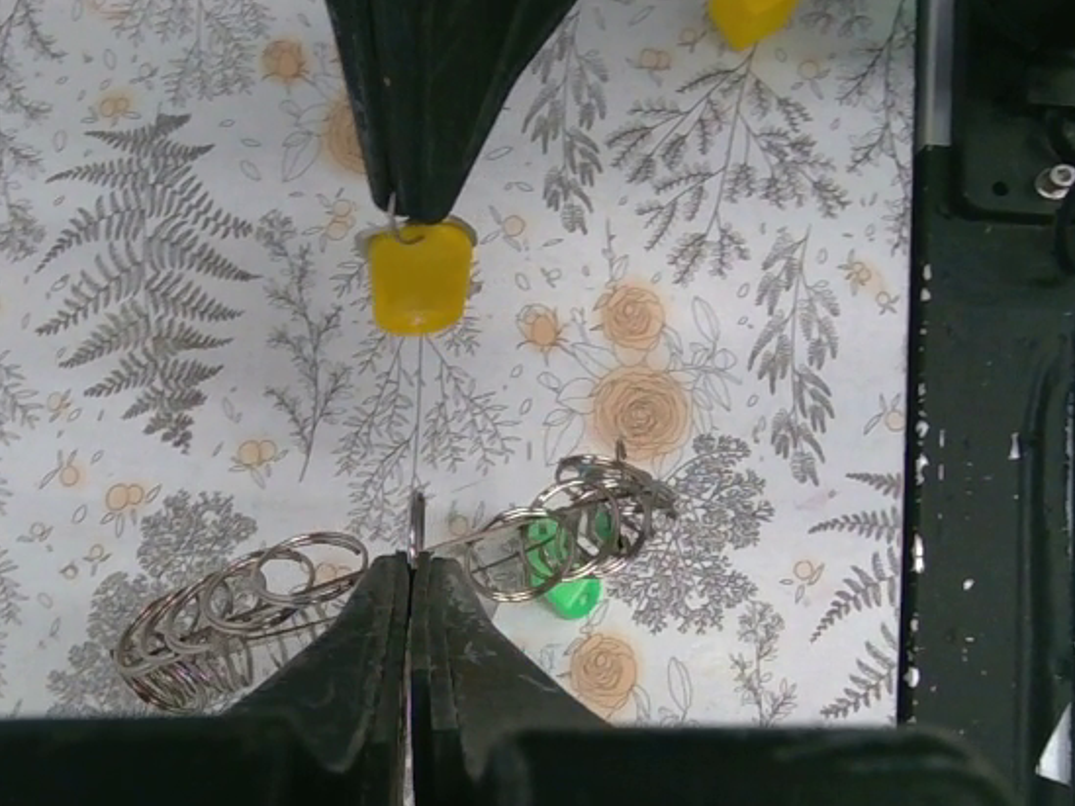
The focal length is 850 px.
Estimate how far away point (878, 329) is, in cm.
35.0
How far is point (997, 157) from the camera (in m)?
0.348
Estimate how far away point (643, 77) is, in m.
0.372
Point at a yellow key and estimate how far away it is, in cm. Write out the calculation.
Location: (421, 255)
Edges: (373, 284), (468, 272)
Size in pixels = sqrt((468 - 373)**2 + (284 - 272)**2) = 96 px
Actual size ~ 2.0 cm
Depth = focal length * actual size / size in pixels = 850 * 2.0 / 96 = 17.7 cm
